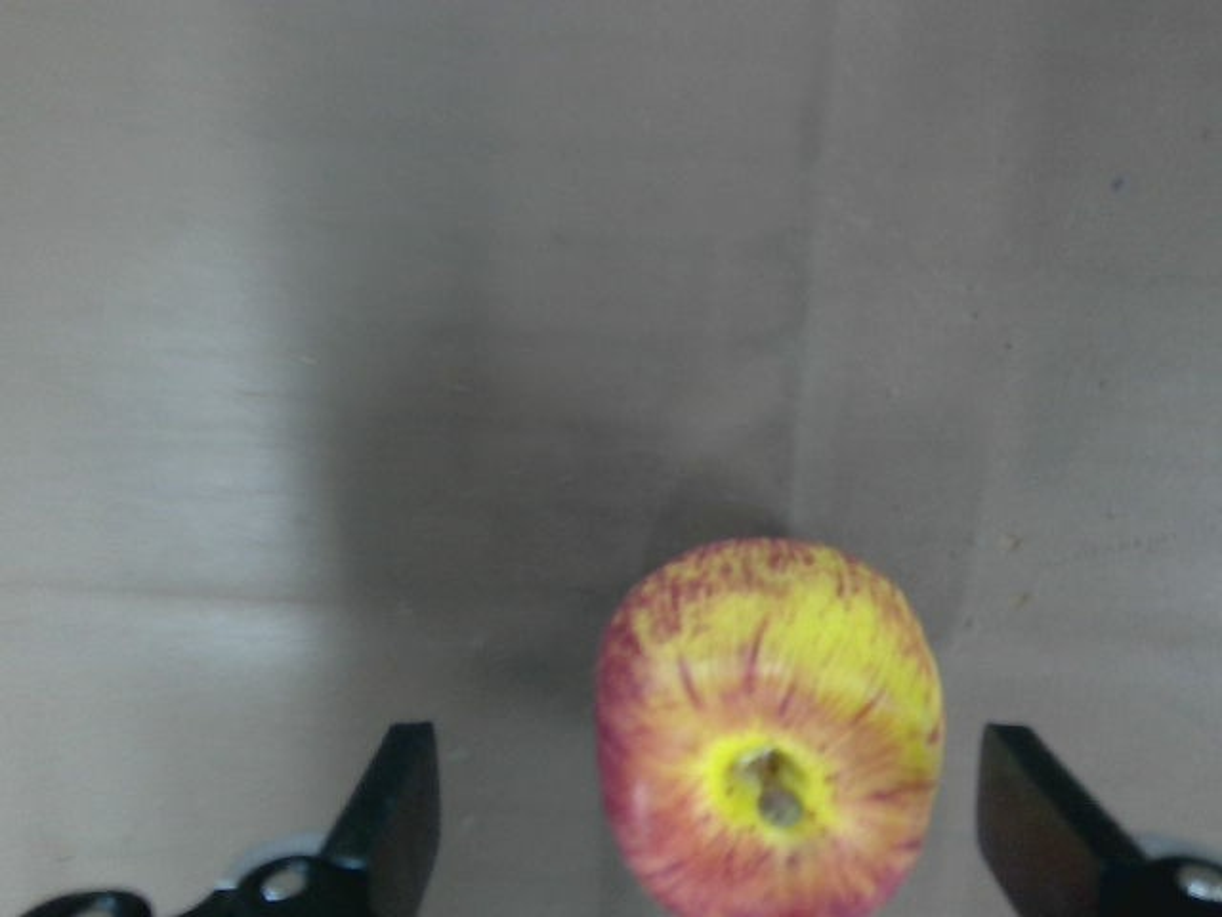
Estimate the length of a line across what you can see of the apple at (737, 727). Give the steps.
Physical size ~ 5.8 cm
Endpoints: (598, 727), (944, 727)
Size in the image = 944 - 598 = 346 px
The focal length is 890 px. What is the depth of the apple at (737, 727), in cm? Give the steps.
Depth = focal length * physical size / size in the image = 890 * 5.8 / 346 = 14.9 cm
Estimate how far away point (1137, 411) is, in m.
0.192
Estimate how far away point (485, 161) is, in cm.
18.0
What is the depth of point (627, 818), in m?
0.151
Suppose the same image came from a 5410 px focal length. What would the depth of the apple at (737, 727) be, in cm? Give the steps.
Depth = focal length * physical size / size in the image = 5410 * 5.8 / 346 = 90.7 cm
